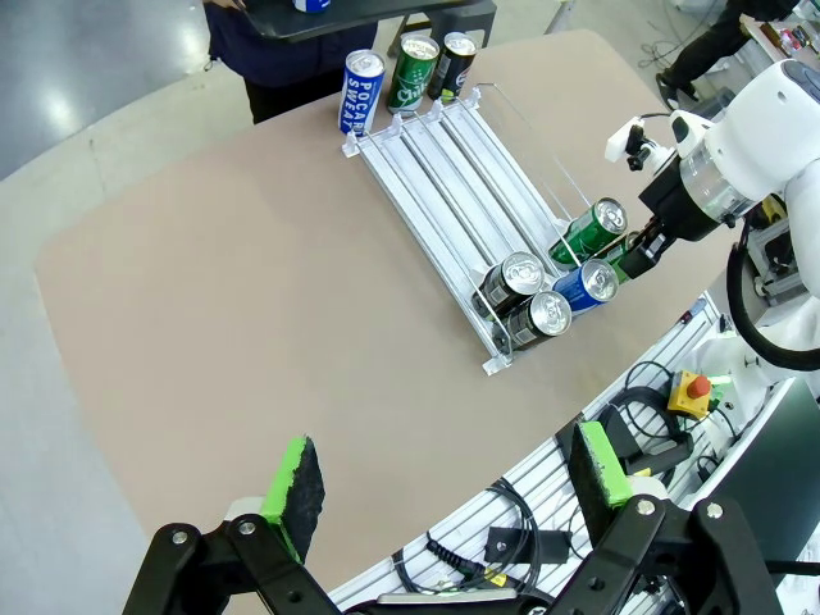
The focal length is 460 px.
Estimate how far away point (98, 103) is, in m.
1.46
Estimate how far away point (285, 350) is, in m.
0.55
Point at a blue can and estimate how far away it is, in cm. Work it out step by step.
Location: (591, 287)
Edges: (577, 269), (599, 304)
Apparent span = sqrt((599 - 577)^2 + (304 - 269)^2) = 41 px
True span ≈ 4.7 cm
Depth = focal length * true span / apparent span = 460 * 4.7 / 41 = 52.7 cm
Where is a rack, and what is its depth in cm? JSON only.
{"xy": [468, 201], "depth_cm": 64.9}
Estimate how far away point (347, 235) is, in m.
0.60
